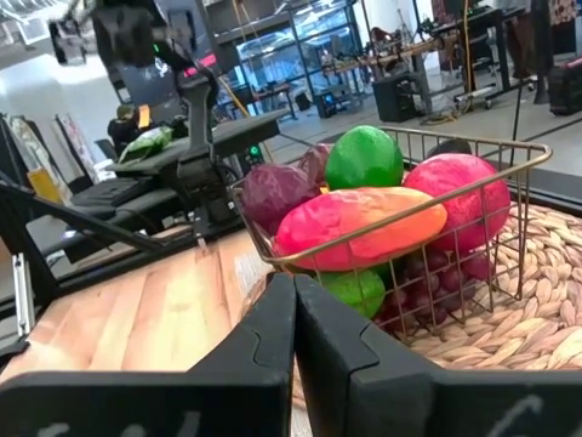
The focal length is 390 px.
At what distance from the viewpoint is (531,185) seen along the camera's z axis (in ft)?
1.737

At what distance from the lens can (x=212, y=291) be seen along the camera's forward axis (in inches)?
21.66

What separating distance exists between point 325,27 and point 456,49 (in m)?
1.620

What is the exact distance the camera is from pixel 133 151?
1129mm

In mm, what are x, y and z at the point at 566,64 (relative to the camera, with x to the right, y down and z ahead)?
(2209, -1234, 3336)

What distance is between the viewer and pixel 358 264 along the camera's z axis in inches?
11.08

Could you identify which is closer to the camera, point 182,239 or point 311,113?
point 182,239

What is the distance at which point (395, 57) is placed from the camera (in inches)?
182.10

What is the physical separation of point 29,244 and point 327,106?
16.376 feet

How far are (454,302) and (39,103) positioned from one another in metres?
6.009

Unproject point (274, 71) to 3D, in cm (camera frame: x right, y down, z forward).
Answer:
(-22.5, -192.0, 512.6)

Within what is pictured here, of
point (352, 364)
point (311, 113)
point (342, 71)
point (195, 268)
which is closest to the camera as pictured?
point (352, 364)

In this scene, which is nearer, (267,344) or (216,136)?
(267,344)

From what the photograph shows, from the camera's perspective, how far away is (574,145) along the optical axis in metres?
2.897

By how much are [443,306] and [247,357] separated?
1.043 ft

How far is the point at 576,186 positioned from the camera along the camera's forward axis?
497 mm

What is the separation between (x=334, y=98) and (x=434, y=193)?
17.168 ft

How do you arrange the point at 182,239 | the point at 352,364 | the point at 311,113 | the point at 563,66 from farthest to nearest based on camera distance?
the point at 311,113 > the point at 563,66 > the point at 182,239 > the point at 352,364

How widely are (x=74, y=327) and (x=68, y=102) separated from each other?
550.4cm

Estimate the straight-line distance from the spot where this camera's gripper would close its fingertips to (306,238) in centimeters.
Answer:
16.8

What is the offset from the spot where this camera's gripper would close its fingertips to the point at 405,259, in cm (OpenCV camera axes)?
(8.6, 1.2, 20.0)

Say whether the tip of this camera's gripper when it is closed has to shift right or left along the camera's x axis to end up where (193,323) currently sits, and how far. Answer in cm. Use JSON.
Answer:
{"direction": "left", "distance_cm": 12.5}

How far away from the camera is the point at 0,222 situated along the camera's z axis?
648 millimetres

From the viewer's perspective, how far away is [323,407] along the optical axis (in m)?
0.078

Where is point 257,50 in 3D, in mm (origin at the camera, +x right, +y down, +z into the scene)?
(-435, -2142, 4996)

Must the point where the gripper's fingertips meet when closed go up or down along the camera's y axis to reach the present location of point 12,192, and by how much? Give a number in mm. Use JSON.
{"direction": "up", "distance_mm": 65}

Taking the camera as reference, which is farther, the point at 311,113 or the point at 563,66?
the point at 311,113
